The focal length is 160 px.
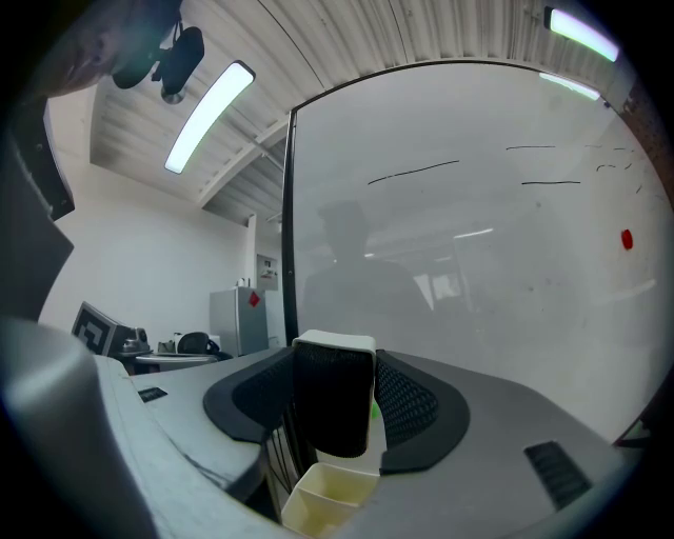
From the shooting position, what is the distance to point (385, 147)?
22.0 cm

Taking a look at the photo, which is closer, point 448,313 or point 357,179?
point 448,313

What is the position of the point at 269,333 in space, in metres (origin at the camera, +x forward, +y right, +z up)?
(2.781, -1.286, -1.233)

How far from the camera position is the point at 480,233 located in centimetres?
14.9

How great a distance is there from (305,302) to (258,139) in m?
2.210

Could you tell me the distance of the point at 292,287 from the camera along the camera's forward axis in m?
0.240

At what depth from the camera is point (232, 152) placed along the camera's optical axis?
1631mm

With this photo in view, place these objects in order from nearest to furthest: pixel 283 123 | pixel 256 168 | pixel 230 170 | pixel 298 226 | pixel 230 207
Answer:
pixel 298 226 → pixel 283 123 → pixel 230 170 → pixel 256 168 → pixel 230 207

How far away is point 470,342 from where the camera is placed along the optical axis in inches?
5.36

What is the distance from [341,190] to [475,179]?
7.74 inches

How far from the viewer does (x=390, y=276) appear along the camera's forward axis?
0.187m

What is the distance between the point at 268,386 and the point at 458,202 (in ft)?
0.848

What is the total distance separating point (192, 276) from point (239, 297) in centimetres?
99.8

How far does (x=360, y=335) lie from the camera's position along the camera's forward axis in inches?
7.41

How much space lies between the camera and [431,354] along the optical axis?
0.497ft

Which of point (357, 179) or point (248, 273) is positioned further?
point (248, 273)

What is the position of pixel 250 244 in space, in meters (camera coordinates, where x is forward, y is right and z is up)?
(2.995, -1.760, 0.485)

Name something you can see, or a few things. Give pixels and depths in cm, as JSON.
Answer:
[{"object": "eraser", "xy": [334, 401], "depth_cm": 8.4}]
